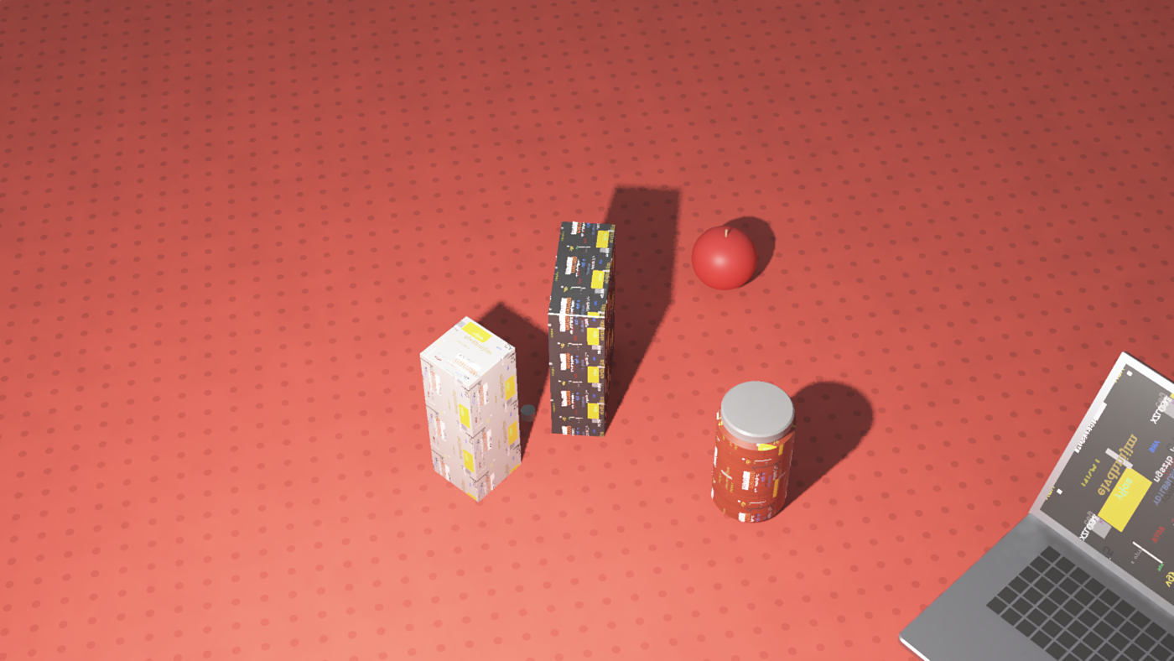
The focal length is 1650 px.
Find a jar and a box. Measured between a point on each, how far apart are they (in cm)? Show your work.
Jar: at (753, 451), depth ≈ 173.3 cm
Box: at (472, 408), depth ≈ 173.3 cm
Gap across the image ≈ 29.9 cm
Depth gap = 173.3 − 173.3 = 0.0 cm
Distance = √(gap across the image² + depth gap²) = √(29.9² + 0.0²) = 29.9 cm
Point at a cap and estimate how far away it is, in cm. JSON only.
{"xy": [527, 413], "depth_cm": 192.4}
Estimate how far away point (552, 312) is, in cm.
176.9
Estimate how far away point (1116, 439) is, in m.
1.751
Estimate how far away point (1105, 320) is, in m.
2.038
